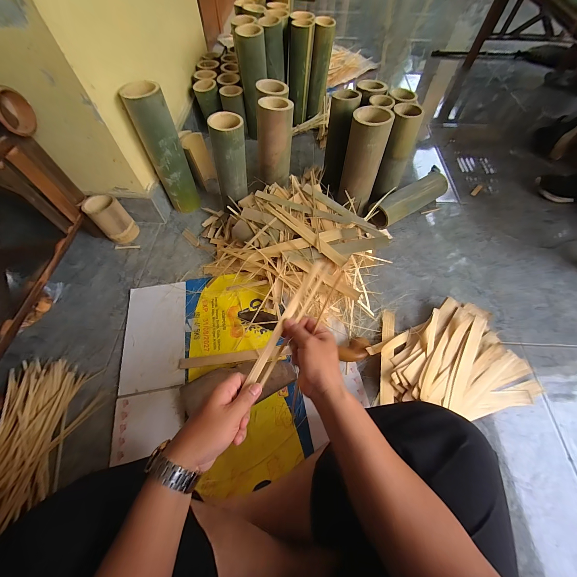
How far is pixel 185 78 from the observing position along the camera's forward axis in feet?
3.128

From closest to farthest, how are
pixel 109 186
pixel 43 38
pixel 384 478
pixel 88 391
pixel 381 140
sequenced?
pixel 384 478, pixel 43 38, pixel 88 391, pixel 381 140, pixel 109 186

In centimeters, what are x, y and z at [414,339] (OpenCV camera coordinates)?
(30.7, 12.6, 61.1)

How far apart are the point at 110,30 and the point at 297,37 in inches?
21.52

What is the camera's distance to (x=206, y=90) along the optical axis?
0.905m

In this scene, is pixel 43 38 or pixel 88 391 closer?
pixel 43 38

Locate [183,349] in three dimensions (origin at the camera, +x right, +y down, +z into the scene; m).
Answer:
(-0.255, 0.149, 0.609)

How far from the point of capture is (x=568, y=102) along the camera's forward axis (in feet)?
4.127

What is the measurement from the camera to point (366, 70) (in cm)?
136.0

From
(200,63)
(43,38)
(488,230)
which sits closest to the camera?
(43,38)

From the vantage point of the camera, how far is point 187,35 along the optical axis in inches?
38.21

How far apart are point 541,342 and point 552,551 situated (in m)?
0.418

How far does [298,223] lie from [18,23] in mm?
603

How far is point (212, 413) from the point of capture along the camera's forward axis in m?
0.320

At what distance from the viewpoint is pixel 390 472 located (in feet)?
0.980

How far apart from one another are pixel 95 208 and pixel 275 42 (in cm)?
78.1

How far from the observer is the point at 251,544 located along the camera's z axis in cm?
36.7

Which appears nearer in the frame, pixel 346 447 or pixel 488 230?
pixel 346 447

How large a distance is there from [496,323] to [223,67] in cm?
132.4

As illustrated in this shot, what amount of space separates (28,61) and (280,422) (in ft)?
2.769

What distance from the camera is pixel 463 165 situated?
1.092 m

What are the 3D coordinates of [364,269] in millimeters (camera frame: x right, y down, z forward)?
(218, -55, 718)

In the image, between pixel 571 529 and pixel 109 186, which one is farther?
pixel 109 186
